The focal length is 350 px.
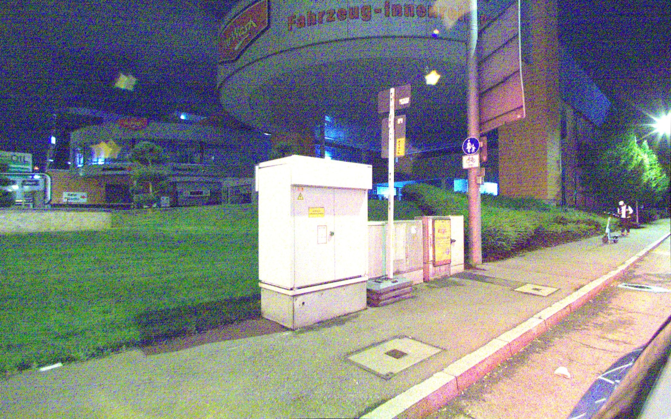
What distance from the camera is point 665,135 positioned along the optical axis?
179 ft

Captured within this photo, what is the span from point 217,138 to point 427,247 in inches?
1904

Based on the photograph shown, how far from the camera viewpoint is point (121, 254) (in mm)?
5610

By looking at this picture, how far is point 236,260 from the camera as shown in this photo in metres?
6.33

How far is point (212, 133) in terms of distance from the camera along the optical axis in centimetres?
4985

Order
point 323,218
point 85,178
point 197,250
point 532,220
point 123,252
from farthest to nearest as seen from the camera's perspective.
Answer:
point 85,178, point 532,220, point 197,250, point 123,252, point 323,218

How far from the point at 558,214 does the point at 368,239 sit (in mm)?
16995

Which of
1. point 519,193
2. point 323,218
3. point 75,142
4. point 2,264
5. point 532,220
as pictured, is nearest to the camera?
point 323,218

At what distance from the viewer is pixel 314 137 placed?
47.0 m

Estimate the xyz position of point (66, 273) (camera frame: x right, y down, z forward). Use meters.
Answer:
(-3.59, 0.89, 4.71)

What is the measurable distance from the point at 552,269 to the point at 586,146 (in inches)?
1466

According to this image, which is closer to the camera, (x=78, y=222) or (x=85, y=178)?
(x=78, y=222)

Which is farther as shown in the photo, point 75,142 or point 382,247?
point 75,142

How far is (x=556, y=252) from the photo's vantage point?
10.2m

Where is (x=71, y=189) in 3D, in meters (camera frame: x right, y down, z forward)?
(-40.01, -2.45, 53.55)

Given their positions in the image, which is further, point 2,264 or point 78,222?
point 78,222

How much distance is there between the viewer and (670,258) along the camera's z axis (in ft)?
33.4

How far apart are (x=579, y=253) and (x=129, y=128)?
2058 inches

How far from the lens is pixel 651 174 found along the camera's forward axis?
28.0m

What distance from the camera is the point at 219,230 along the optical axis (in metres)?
8.68

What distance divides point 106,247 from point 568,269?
29.8 feet

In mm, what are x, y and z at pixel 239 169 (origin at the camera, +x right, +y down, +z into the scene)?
(-13702, -5211, 52017)

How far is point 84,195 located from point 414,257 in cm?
6306
